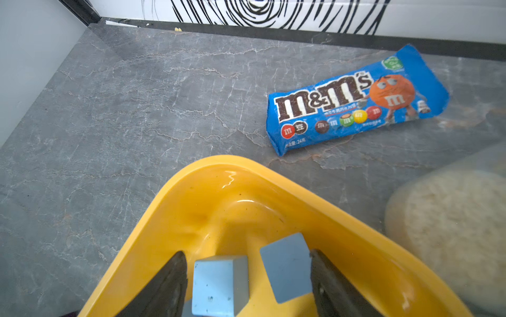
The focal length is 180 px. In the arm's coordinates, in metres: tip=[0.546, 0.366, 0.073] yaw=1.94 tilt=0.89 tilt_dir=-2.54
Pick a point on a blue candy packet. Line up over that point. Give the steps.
Blue candy packet: pixel (356, 101)
Going straight down, the gripper lands at: (257, 255)
Offset right in the picture ≈ 0.082 m
Offset up in the picture ≈ 0.108 m
Picture right, in the arm's axes = (cos(yaw), sin(yaw)) = (cos(1.94), sin(1.94)) = (-0.361, 0.933)
Picture up, in the arm's axes = (-sin(yaw), cos(yaw)) = (-0.933, -0.361)
Move = offset right × picture right + offset up × picture up = 0.082 × (-0.361, 0.933) + 0.108 × (-0.933, -0.361) = (-0.130, 0.038) m
Goal = tip + move = (0.546, 0.366) + (-0.130, 0.038) = (0.416, 0.404) m
Length of the move = √((-0.130)² + 0.038²) = 0.135 m
Already lined up (within 0.02 m)? 0.135 ≥ 0.02, so no
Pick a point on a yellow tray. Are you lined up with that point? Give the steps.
Yellow tray: pixel (219, 161)
Going straight down, the gripper lands at: (257, 255)
Offset right in the picture ≈ -0.015 m
Offset up in the picture ≈ 0.049 m
Picture right, in the arm's axes = (cos(yaw), sin(yaw)) = (cos(1.94), sin(1.94)) = (-0.361, 0.933)
Picture up, in the arm's axes = (-sin(yaw), cos(yaw)) = (-0.933, -0.361)
Move = offset right × picture right + offset up × picture up = -0.015 × (-0.361, 0.933) + 0.049 × (-0.933, -0.361) = (-0.040, -0.032) m
Goal = tip + move = (0.546, 0.366) + (-0.040, -0.032) = (0.506, 0.334) m
Length of the move = √((-0.040)² + (-0.032)²) = 0.051 m
Lined up (within 0.02 m)? 0.051 ≥ 0.02, so no
